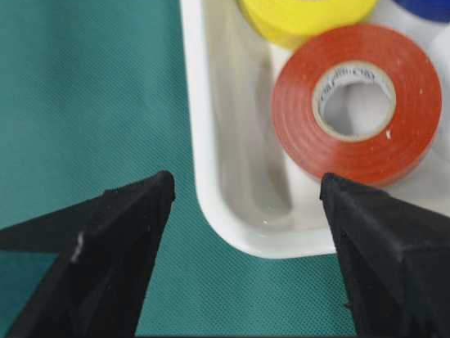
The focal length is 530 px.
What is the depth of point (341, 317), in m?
0.236
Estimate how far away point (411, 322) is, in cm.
9.3
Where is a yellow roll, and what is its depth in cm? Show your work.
Location: (288, 18)
Edge pixels: (240, 6), (373, 6)
Apparent span = 373 - 240 = 133 px
Real span ≈ 6.5 cm
Distance = focal length * real span / apparent span = 530 * 6.5 / 133 = 25.9 cm
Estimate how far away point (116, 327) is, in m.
0.115
